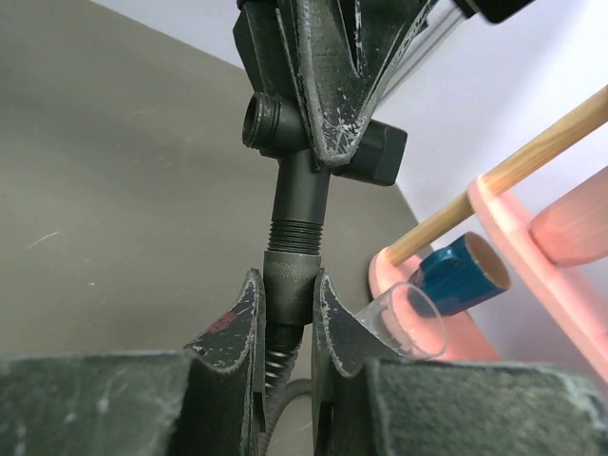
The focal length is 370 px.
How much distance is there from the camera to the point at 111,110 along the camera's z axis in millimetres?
410

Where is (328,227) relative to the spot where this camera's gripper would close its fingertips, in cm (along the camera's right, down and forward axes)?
(3.9, -2.5, 39.4)

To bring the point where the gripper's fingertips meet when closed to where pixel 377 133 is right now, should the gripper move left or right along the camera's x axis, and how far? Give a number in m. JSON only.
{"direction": "right", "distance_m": 0.032}

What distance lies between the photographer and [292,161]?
13.5 centimetres

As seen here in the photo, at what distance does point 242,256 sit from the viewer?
404 mm

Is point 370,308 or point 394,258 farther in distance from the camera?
point 394,258

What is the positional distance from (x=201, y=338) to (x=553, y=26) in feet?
2.673

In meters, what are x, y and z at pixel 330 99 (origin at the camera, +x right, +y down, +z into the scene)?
(0.009, -0.045, 0.126)

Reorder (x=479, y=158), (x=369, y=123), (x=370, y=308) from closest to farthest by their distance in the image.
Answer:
(x=369, y=123) < (x=370, y=308) < (x=479, y=158)

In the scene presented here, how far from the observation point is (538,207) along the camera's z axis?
0.632m

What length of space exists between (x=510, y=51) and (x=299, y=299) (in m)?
0.769

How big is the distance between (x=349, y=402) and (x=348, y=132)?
3.87 inches

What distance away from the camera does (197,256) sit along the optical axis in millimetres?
366

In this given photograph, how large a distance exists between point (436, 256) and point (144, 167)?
0.339m

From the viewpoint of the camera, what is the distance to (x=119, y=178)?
0.363 meters

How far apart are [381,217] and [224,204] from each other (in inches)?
12.93

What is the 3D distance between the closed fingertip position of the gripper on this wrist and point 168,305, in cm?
20.8

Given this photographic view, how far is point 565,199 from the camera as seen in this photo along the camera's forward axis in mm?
395

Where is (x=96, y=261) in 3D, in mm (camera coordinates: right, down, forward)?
(-169, 25, 301)

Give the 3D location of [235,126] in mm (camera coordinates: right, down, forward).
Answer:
(-101, -153, 546)

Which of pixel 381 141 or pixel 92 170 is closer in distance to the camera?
pixel 381 141

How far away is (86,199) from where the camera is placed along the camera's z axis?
32.8 cm

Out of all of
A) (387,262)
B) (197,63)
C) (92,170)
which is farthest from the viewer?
(197,63)

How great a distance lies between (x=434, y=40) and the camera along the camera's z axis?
0.790 metres

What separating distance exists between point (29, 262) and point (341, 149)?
262 mm

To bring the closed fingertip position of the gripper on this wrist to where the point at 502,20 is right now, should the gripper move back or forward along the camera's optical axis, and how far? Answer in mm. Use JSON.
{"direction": "forward", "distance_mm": 53}

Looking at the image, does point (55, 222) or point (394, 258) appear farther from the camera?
point (394, 258)
